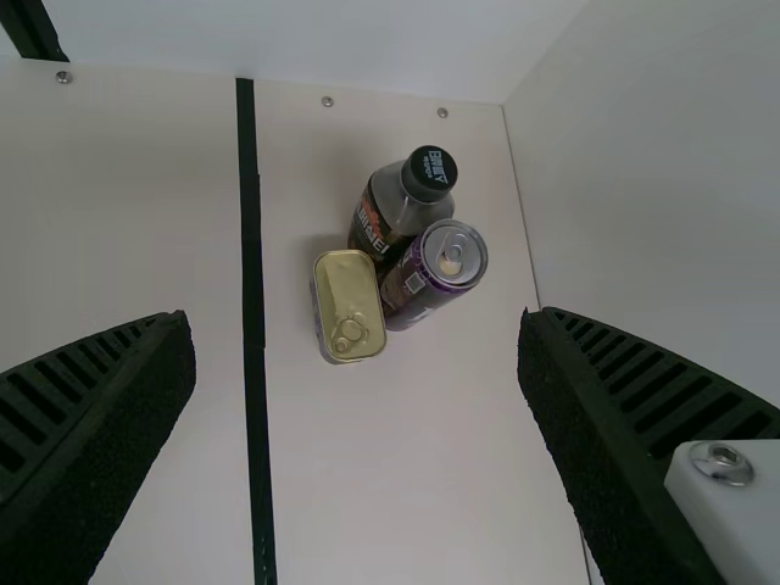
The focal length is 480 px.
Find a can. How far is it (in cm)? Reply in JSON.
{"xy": [443, 265], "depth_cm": 35.1}
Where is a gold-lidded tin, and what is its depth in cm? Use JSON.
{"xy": [345, 293], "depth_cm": 43.0}
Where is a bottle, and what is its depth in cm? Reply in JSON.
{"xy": [407, 198], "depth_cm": 36.9}
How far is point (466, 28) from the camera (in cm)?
48.4
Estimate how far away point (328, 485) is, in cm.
42.4
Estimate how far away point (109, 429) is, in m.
0.072
